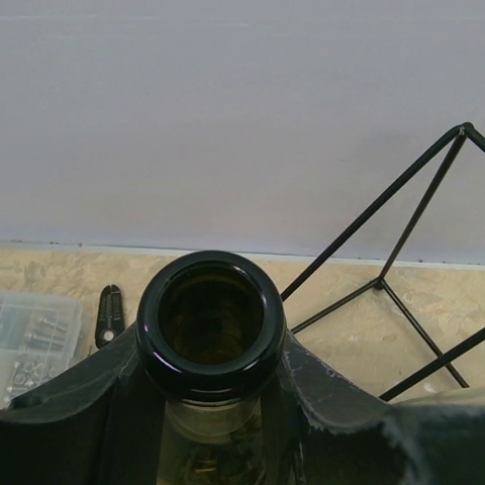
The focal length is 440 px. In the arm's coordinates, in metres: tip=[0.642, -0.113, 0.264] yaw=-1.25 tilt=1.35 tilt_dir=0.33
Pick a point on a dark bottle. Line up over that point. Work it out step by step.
Dark bottle: at (209, 313)
Where the gripper would land: (216, 316)
Gap right in the image ≈ 0.000 m
Gap up in the image ≈ -0.006 m
Image right, in the arm's axes = (cos(yaw), sin(yaw)) = (cos(-1.25), sin(-1.25)) = (0.315, -0.949)
Image up, in the arm's axes = (-sin(yaw), cos(yaw)) = (0.949, 0.315)
Move = gap right · image right + gap up · image up = 0.000 · (0.315, -0.949) + (-0.006) · (0.949, 0.315) = (-0.006, -0.002) m
Target = tip + move = (0.642, -0.113) + (-0.006, -0.002) = (0.636, -0.115) m
Distance to move = √((-0.006)² + (-0.002)²) = 0.006 m
Lined up to begin with (within 0.02 m)? 0.006 < 0.02, so yes
